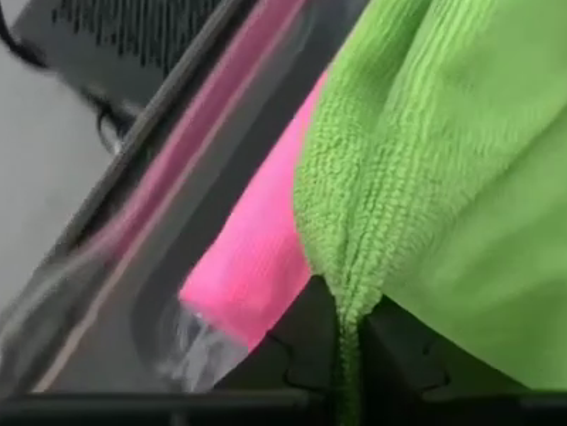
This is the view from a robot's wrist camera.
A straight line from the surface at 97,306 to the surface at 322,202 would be 14.0cm long.
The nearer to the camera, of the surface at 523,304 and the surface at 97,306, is the surface at 523,304.
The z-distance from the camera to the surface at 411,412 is 6.0cm.
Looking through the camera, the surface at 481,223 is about 14.0cm away.
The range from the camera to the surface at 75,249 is 19.8cm.
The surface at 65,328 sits 19.8cm from the camera.
